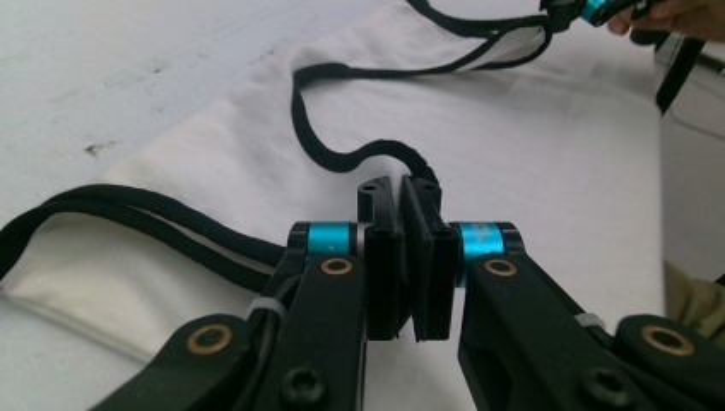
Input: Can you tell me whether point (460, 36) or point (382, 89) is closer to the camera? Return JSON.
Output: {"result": "point (382, 89)"}
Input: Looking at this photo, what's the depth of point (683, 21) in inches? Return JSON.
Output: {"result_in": 11.0}
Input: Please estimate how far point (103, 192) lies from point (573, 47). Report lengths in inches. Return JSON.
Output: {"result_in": 15.7}
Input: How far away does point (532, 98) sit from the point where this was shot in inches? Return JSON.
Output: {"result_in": 10.8}
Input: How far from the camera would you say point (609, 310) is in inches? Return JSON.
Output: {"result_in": 6.2}
